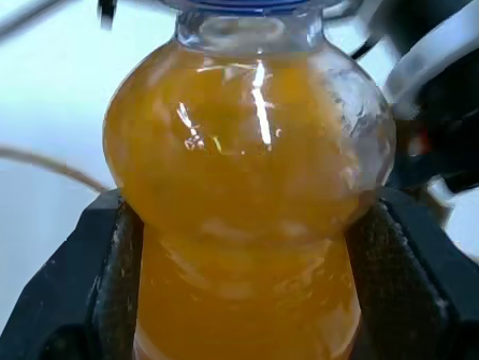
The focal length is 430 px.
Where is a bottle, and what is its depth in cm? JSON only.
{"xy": [250, 135], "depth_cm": 7.0}
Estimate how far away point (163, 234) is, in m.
0.081
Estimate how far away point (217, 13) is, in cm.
7.0
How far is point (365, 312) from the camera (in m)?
0.086
